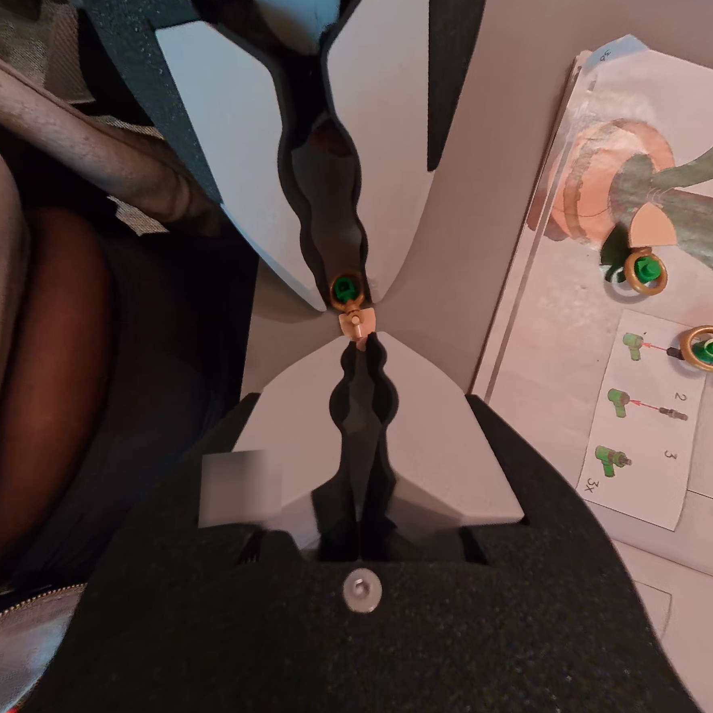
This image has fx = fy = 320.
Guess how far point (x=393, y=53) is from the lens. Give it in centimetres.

8.4 cm

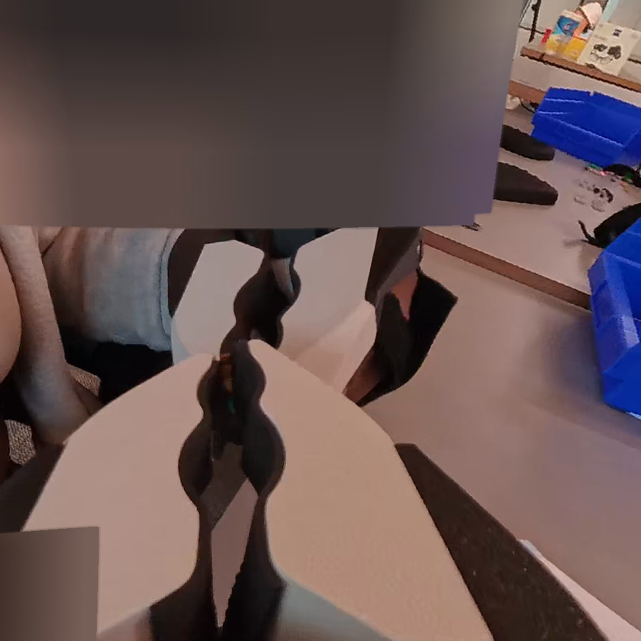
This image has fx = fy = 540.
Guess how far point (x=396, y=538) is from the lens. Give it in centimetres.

7.6 cm

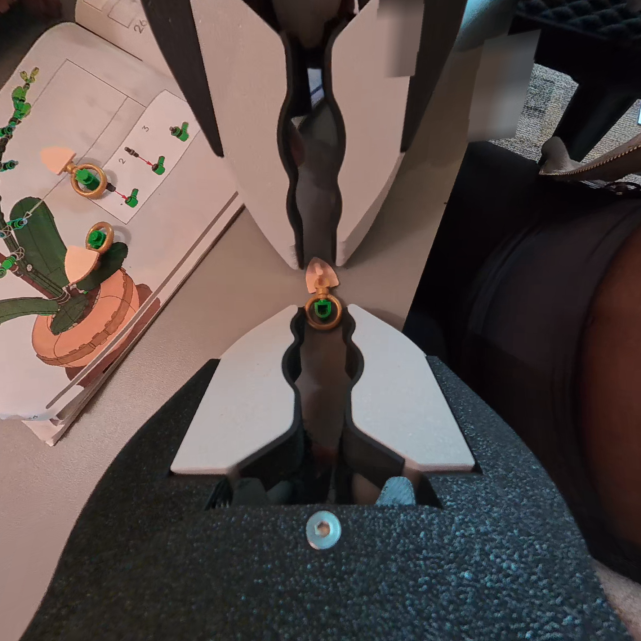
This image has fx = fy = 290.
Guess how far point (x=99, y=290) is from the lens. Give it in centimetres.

15.6 cm

